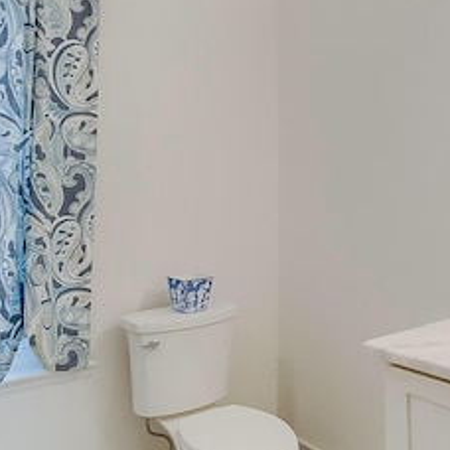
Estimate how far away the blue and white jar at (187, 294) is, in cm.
208.6
